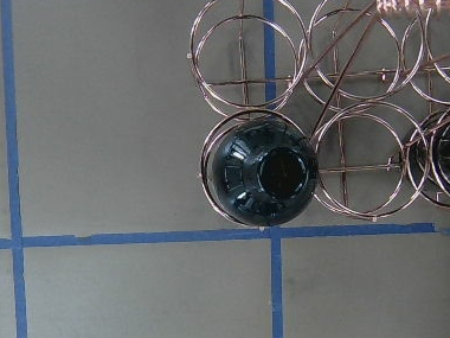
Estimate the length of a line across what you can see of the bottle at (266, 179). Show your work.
Actual span ≈ 7.1 cm
Opposite edges: (253, 120), (276, 223)
Span in pixels = sqrt((276 - 253)^2 + (223 - 120)^2) = 106 px
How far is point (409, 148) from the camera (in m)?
0.465
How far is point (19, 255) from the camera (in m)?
0.518
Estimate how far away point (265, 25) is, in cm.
51.1
